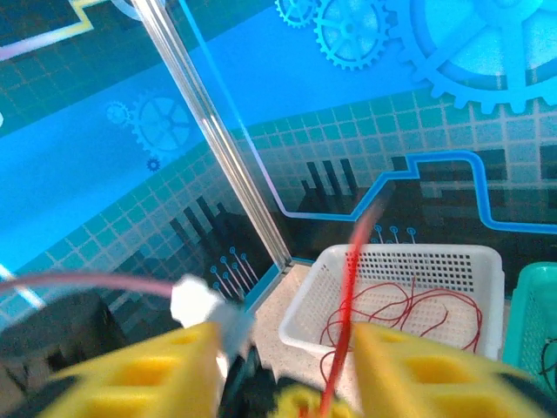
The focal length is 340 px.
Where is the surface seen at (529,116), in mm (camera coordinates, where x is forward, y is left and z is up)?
(443, -329, 127)

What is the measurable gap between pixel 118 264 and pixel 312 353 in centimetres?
42.4

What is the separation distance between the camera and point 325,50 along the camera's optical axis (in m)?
0.559

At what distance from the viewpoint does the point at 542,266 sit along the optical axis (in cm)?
51.4

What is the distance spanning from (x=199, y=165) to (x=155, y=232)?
0.190 m

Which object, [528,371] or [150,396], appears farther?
[528,371]

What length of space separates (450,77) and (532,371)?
41.4cm

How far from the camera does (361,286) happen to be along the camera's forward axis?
0.761 meters

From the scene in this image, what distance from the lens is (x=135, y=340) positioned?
2.364 ft

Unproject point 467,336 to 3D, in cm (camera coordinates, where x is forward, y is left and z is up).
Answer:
(57.3, -31.9, -21.1)

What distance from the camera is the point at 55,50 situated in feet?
1.961

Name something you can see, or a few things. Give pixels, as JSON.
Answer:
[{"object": "red strand", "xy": [346, 305]}]

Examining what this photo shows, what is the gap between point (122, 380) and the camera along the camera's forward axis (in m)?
0.069

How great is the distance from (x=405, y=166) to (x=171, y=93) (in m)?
0.521

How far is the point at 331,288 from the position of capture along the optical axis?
2.426 ft

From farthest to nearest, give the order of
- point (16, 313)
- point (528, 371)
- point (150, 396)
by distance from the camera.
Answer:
point (16, 313), point (528, 371), point (150, 396)

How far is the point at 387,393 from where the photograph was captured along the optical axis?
62 mm
